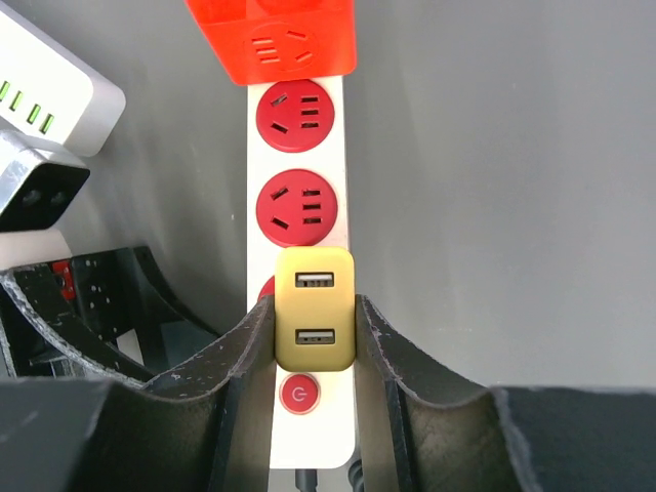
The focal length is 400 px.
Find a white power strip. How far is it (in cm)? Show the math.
Pixel: (55, 97)
Opposite edges: (14, 125), (68, 51)
Size in the image = √((68 - 14)² + (125 - 51)²) = 92 px
Real size ≈ 5.2 cm
Distance from the camera = focal length · real size / size in the image = 400 · 5.2 / 92 = 22.6 cm
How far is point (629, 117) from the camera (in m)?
0.220
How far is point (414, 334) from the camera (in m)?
0.248
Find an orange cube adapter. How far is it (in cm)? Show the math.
Pixel: (264, 40)
Opposite edges: (209, 42), (355, 42)
Size in the image = 355 - 209 = 146 px
Real size ≈ 5.4 cm
Distance from the camera = focal length · real size / size in the image = 400 · 5.4 / 146 = 14.8 cm
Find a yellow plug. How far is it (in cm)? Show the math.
Pixel: (315, 276)
Opposite edges: (315, 246), (315, 371)
Size in the image = 371 - 246 = 125 px
Real size ≈ 3.9 cm
Distance from the camera = focal length · real size / size in the image = 400 · 3.9 / 125 = 12.5 cm
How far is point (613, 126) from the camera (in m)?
0.221
